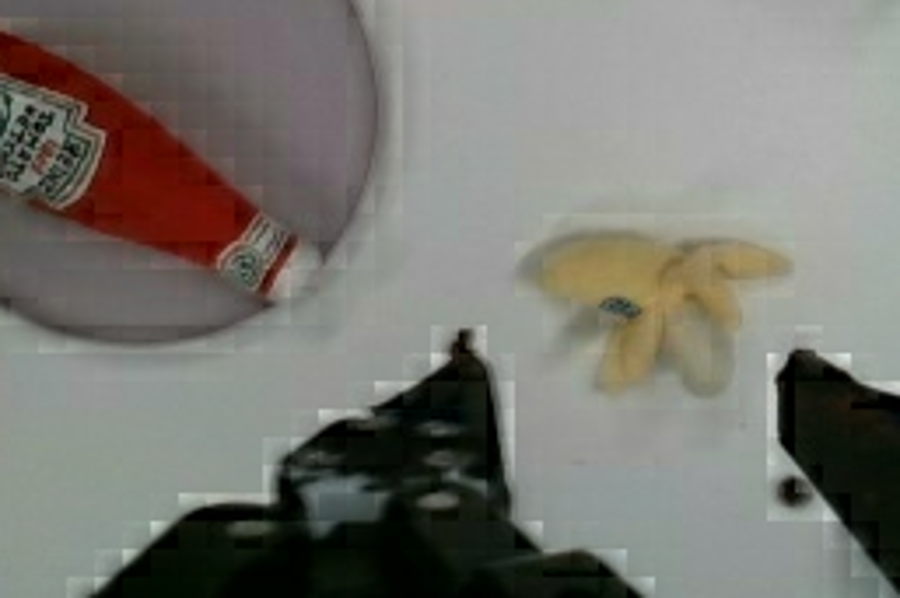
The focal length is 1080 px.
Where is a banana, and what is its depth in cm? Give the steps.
Location: (653, 299)
Edge pixels: (647, 378), (658, 239)
Size in pixels = √((658 - 647)² + (378 - 239)²) = 139 px
Real size ≈ 7.5 cm
Distance from the camera = focal length × real size / size in pixels = 1080 × 7.5 / 139 = 58.3 cm
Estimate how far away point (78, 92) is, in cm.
50.6
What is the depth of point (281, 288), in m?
0.546
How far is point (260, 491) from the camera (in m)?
0.567
